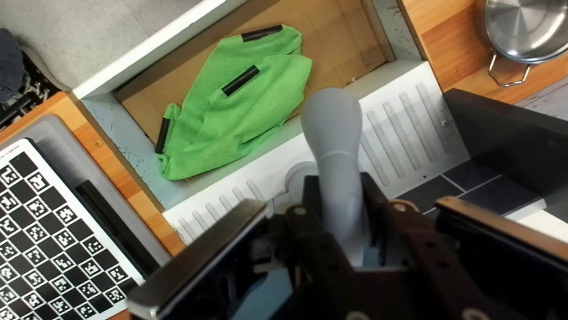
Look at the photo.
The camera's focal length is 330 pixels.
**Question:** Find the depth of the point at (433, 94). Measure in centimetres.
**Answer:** 32.2 centimetres.

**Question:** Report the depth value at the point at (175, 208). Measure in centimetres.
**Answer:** 36.5 centimetres.

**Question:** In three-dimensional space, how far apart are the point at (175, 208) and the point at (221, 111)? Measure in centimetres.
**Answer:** 12.7 centimetres.

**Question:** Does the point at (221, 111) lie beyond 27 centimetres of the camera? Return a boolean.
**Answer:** True

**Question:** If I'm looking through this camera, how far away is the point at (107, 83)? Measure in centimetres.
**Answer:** 34.9 centimetres.

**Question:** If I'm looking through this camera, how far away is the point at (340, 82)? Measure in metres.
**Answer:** 0.417 metres.

